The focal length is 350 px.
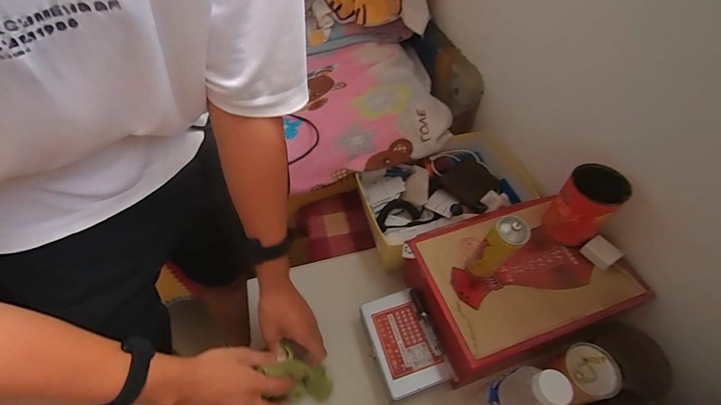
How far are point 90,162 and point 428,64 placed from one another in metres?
0.748

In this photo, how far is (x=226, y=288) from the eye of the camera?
0.833m

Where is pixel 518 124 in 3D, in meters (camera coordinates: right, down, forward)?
(0.311, -0.153, 0.679)

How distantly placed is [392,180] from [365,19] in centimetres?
42.3

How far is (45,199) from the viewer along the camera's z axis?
0.370m

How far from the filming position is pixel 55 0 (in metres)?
0.186

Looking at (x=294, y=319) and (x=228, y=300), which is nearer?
(x=294, y=319)

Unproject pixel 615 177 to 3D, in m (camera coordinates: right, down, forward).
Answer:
(0.347, -0.034, 0.471)

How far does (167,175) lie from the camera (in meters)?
0.463

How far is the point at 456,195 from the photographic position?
0.697 metres

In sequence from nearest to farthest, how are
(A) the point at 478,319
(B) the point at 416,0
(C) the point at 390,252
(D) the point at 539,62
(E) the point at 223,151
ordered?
(E) the point at 223,151, (A) the point at 478,319, (D) the point at 539,62, (C) the point at 390,252, (B) the point at 416,0

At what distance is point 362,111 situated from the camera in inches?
28.88

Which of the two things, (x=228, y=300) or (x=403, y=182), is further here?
(x=228, y=300)

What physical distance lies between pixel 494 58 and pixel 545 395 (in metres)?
0.618

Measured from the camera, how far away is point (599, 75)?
40.2cm

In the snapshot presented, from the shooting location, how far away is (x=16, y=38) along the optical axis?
185mm

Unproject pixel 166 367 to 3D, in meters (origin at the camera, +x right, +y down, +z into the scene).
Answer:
(-0.220, 0.187, 0.391)

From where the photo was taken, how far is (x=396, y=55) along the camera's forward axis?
0.860 meters

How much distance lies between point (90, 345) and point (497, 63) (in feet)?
2.539

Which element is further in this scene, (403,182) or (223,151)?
(403,182)

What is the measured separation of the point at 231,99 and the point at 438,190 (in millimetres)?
475

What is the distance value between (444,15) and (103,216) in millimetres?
822

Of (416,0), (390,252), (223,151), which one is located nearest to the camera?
(223,151)
